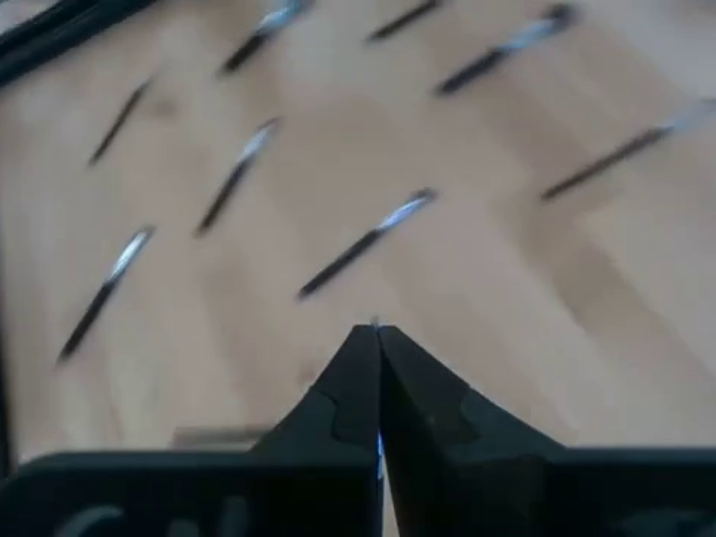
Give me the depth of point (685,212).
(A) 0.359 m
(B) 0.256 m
(A)

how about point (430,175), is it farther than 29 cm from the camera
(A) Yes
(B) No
(A)

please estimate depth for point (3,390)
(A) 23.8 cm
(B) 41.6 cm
(B)

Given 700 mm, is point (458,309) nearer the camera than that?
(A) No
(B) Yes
(B)

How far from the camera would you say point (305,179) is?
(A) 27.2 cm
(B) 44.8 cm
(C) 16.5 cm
(B)

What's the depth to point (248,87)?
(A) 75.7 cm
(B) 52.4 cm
(B)

